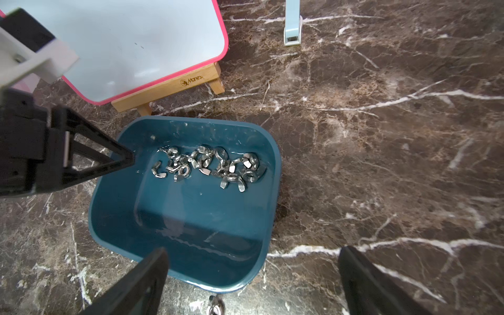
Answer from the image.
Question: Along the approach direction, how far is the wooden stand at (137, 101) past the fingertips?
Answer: Roughly 24.1 cm

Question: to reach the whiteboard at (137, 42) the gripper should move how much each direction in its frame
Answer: Left 16.6 cm, up 11.4 cm, forward 23.5 cm

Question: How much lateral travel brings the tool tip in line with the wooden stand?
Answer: Left 19.2 cm

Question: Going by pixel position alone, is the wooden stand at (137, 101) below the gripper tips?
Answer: No

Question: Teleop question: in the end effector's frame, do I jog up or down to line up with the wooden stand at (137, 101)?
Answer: Up

